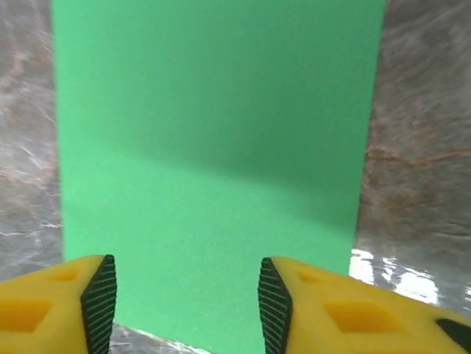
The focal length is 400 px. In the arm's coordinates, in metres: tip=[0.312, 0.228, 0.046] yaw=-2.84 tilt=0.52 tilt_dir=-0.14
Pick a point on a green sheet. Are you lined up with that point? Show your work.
Green sheet: pixel (225, 84)
Going straight down, the gripper lands at: (234, 218)
Gap right in the image: about -0.004 m
Gap up in the image: about 0.041 m
Image right, in the arm's axes = (cos(yaw), sin(yaw)) = (cos(-2.84), sin(-2.84)) = (-0.955, -0.297)
Image up, in the arm's axes = (-sin(yaw), cos(yaw)) = (0.297, -0.955)
Move = gap right * image right + gap up * image up = -0.004 * (-0.955, -0.297) + 0.041 * (0.297, -0.955) = (0.016, -0.038) m
Target = tip + move = (0.312, 0.228) + (0.016, -0.038) = (0.328, 0.190) m
Length of the move = sqrt(0.016^2 + (-0.038)^2) = 0.041 m
Lined up (within 0.02 m)? 0.041 >= 0.02, so no
